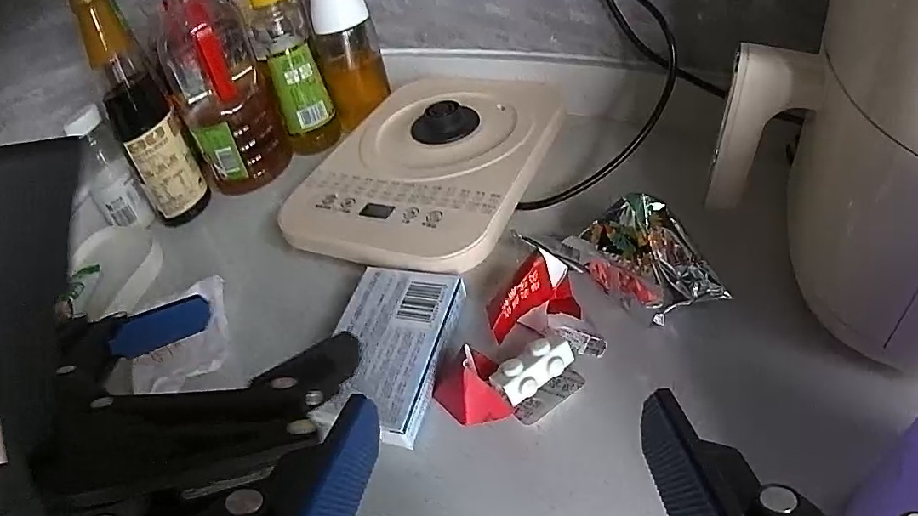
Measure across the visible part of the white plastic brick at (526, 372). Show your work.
Physical size ≈ 4.3 cm
Edge pixels: (501, 392), (568, 341)
Size in pixels = √((568 - 501)² + (392 - 341)²) = 84 px
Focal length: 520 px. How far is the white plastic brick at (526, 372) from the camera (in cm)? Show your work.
Distance from the camera = focal length · physical size / size in pixels = 520 · 4.3 / 84 = 26.6 cm
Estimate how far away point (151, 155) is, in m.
0.367
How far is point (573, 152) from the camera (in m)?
0.417
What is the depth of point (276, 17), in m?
0.380
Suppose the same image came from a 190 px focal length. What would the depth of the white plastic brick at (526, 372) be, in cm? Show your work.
Distance from the camera = focal length · physical size / size in pixels = 190 · 4.3 / 84 = 9.7 cm
